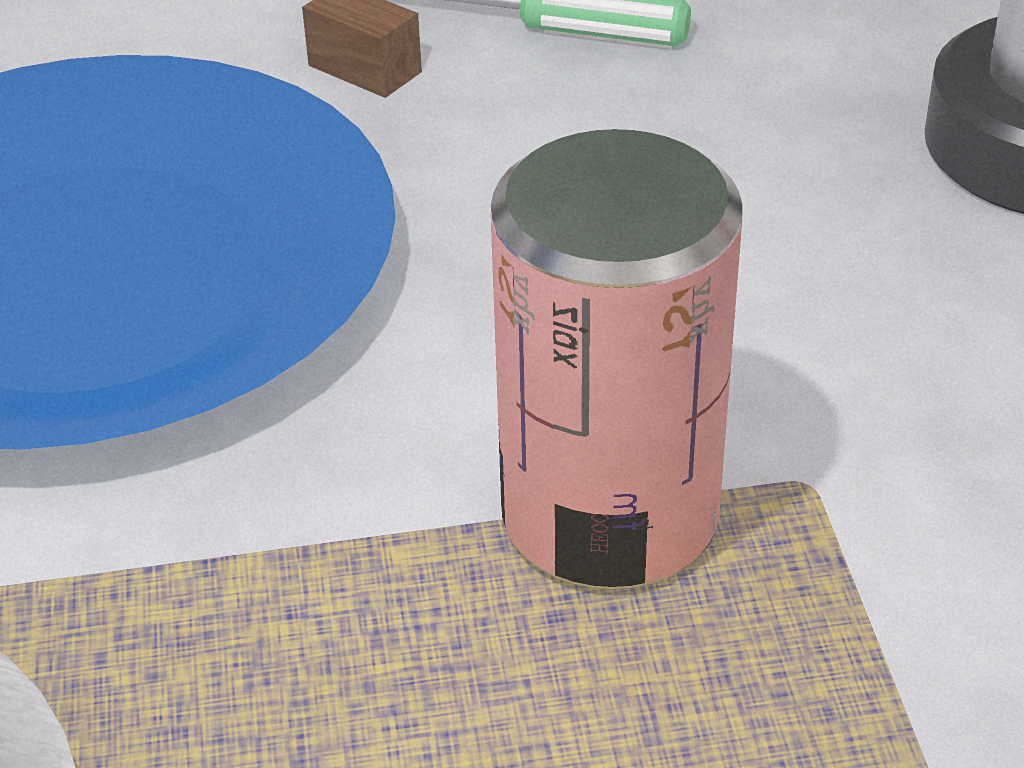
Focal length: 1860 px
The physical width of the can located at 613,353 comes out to 6.4 centimetres.
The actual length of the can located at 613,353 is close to 13.2 centimetres.
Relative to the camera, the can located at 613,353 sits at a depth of 47.9 centimetres.
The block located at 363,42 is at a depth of 73.0 centimetres.
